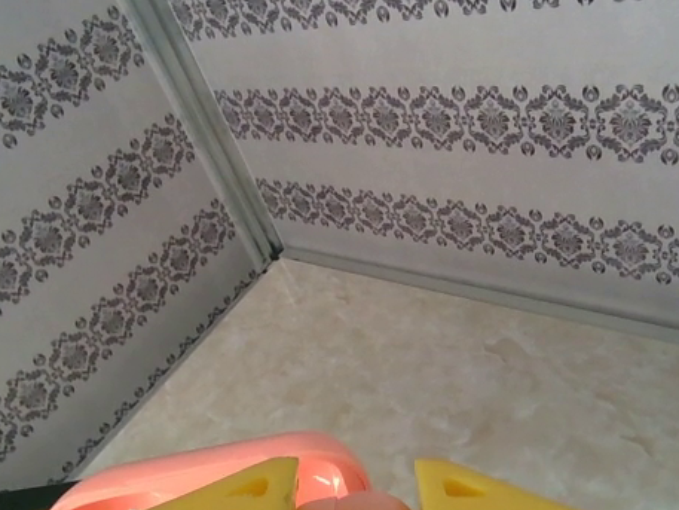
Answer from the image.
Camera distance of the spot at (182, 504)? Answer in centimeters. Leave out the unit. 7.5
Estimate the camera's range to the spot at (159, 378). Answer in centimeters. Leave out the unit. 79.7
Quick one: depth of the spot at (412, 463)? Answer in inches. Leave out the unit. 20.7
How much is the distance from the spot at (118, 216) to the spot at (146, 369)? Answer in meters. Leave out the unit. 0.209
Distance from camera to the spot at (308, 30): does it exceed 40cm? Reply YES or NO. YES
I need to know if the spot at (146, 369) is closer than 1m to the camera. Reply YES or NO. YES
